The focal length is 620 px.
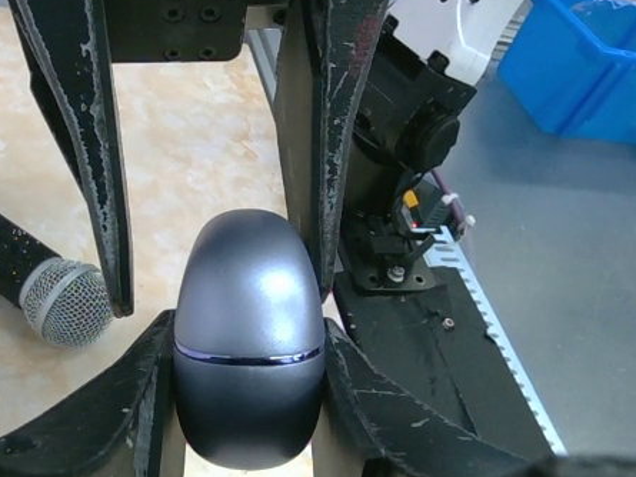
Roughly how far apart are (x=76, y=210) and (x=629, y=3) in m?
0.729

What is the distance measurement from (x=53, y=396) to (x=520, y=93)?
650 mm

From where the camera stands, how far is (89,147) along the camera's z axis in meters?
0.122

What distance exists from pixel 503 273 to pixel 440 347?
0.123m

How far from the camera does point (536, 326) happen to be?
0.511 meters

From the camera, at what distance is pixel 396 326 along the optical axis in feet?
1.496

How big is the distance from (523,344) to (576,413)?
0.060 m

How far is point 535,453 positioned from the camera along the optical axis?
1.375 ft

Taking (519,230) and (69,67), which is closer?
(69,67)

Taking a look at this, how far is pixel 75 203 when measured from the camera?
43.3 cm

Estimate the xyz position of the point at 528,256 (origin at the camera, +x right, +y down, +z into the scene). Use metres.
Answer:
(0.185, 0.016, 0.574)

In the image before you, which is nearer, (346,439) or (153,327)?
(346,439)

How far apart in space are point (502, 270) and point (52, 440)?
51.1 cm

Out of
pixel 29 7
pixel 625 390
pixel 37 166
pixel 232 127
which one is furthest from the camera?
pixel 232 127

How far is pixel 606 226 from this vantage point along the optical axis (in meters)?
0.656

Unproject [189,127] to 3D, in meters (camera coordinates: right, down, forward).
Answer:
(-0.115, -0.098, 0.541)

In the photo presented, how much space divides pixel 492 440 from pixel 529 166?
1.187 ft

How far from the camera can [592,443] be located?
445mm

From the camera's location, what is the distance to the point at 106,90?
0.123m

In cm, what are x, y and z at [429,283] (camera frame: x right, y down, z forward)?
(8.5, 3.5, 49.3)

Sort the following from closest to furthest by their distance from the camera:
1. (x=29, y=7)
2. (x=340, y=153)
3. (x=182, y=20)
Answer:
1. (x=29, y=7)
2. (x=340, y=153)
3. (x=182, y=20)

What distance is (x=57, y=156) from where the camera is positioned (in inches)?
18.07

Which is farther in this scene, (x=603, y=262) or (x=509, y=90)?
(x=509, y=90)
